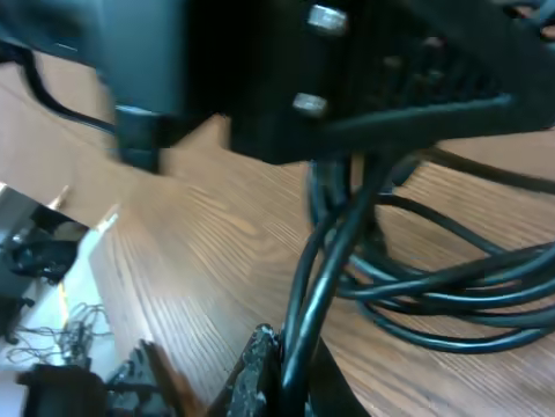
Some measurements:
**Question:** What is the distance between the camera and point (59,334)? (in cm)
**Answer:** around 268.3 centimetres

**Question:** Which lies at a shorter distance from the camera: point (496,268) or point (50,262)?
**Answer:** point (496,268)

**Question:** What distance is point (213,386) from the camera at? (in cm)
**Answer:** around 40.3 centimetres

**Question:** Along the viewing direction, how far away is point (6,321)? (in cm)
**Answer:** around 322.3 centimetres

